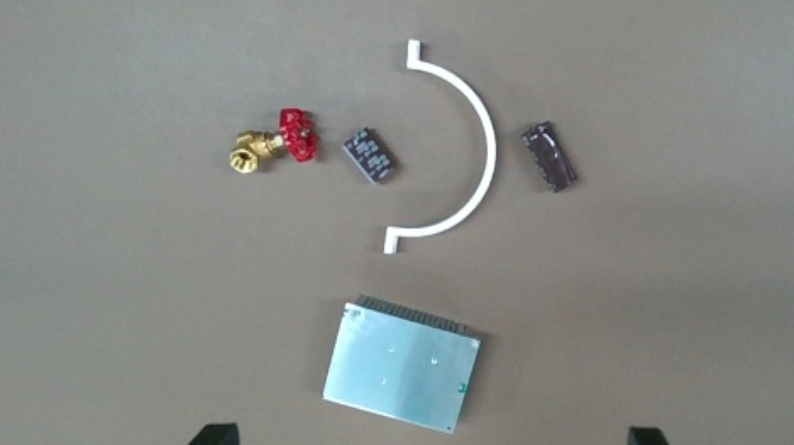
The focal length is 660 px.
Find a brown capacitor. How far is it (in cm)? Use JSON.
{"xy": [549, 158], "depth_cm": 60.1}
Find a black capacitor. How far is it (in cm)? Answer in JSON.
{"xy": [371, 156], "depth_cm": 60.0}
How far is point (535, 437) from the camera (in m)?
0.665
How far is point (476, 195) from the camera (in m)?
0.612
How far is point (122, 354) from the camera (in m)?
0.660
